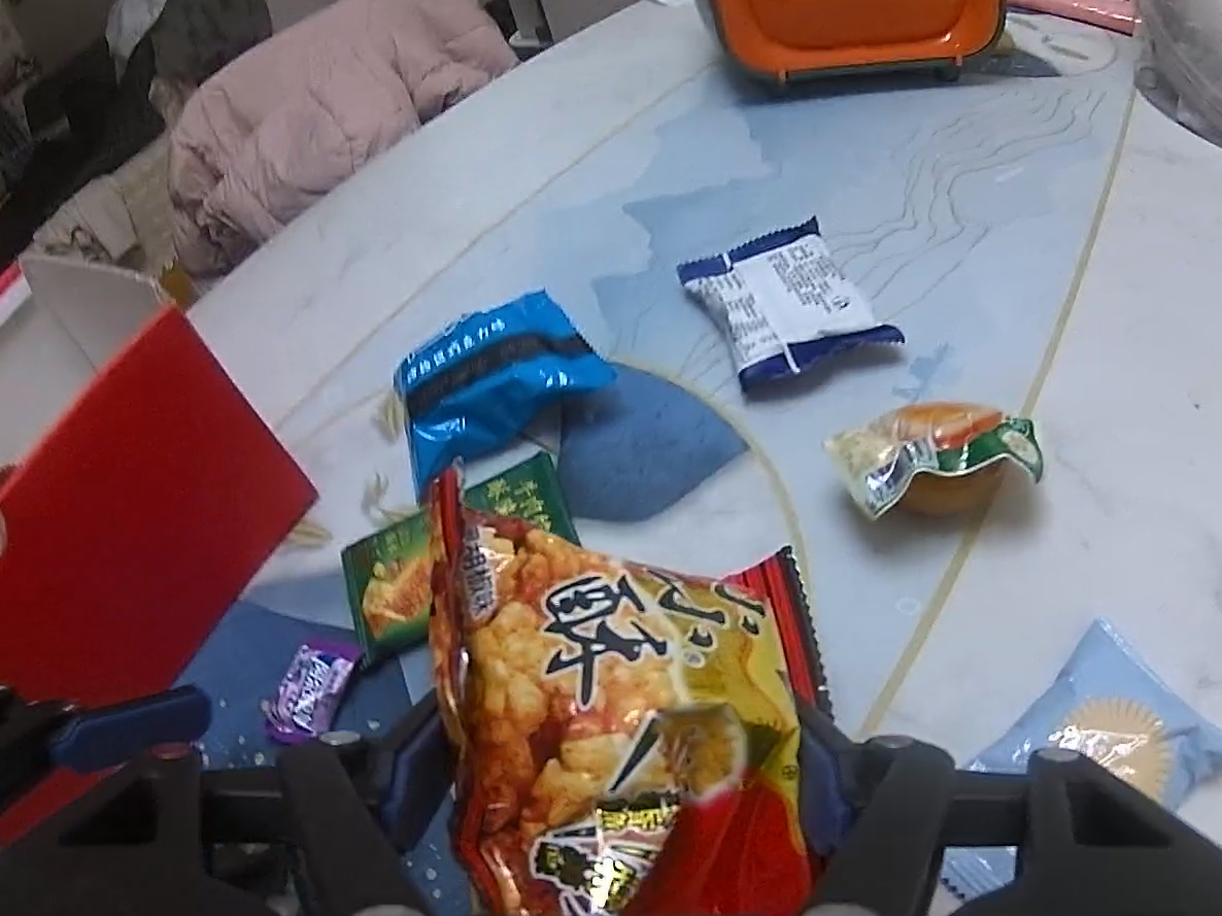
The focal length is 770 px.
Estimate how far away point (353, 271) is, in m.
0.406
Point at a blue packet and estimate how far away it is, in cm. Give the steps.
Pixel: (471, 384)
Edges: (407, 426), (574, 328)
Apparent size = √((574 − 407)² + (426 − 328)²) = 194 px
Physical size ≈ 7.4 cm
Depth = focal length × physical size ÷ apparent size = 770 × 7.4 ÷ 194 = 29.4 cm
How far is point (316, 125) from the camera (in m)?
0.822
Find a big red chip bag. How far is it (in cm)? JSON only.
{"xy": [614, 701], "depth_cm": 10.6}
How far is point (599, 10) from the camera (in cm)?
100.7
